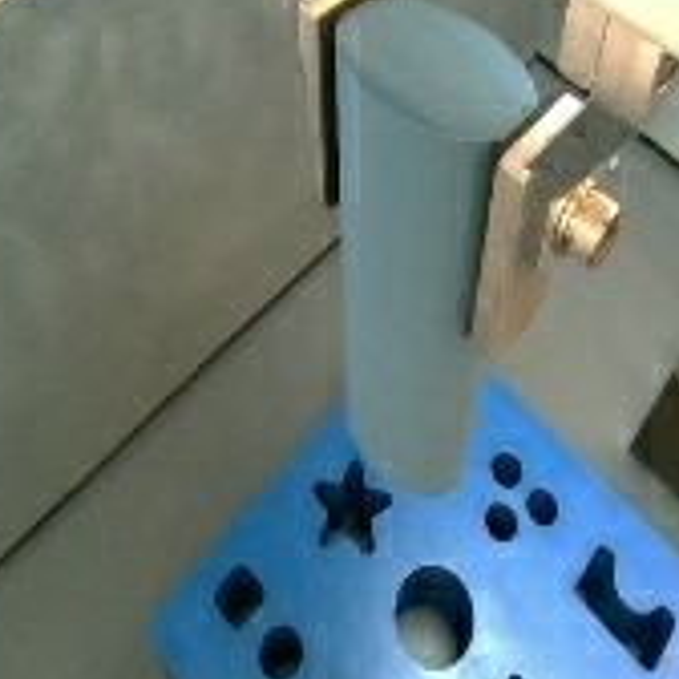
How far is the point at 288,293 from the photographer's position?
0.50 metres

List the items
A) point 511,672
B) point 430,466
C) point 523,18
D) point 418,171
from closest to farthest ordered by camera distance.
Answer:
point 418,171
point 430,466
point 511,672
point 523,18

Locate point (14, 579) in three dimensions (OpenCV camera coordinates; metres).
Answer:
(-0.198, 0.110, 0.393)

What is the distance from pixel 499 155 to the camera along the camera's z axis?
12.3 centimetres

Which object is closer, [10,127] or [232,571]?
[232,571]

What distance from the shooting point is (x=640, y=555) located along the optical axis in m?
0.35

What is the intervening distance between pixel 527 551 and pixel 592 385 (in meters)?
0.15

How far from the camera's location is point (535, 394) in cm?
45.4

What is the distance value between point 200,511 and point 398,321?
29.6 centimetres

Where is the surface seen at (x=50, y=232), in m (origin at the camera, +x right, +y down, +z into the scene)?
(-0.176, -0.049, 0.399)

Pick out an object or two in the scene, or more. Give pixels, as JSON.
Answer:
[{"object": "blue block", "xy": [438, 660]}]

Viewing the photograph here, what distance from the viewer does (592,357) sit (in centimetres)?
47.0

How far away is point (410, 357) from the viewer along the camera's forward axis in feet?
0.51

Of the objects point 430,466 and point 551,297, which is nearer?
point 430,466

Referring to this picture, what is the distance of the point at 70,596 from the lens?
388 millimetres

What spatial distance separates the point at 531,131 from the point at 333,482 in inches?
10.65

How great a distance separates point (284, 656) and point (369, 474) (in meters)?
0.09

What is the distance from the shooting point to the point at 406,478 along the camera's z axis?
0.18 metres
